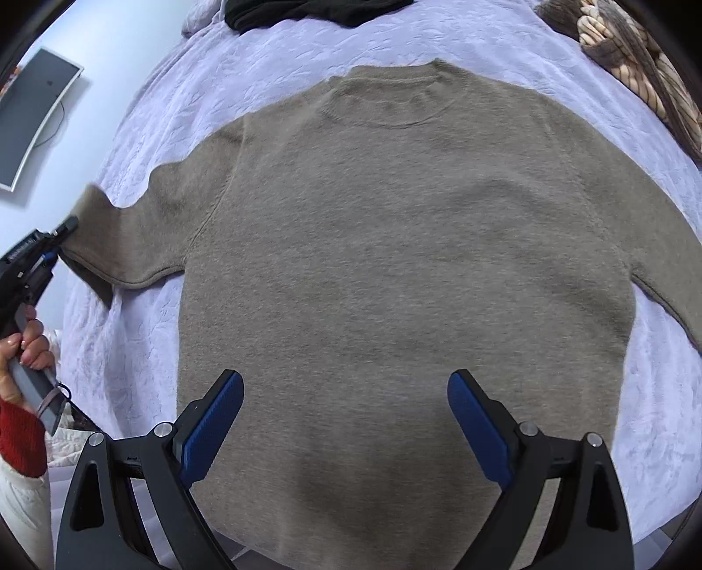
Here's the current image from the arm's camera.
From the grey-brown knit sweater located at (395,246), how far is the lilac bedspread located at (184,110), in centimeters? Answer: About 40.7 cm
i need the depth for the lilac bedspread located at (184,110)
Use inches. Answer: About 11.7 in
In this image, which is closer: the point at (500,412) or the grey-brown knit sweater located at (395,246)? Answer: The point at (500,412)
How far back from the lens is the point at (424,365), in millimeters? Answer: About 179 mm
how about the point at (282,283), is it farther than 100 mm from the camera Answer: Yes
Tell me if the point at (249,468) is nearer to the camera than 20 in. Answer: Yes
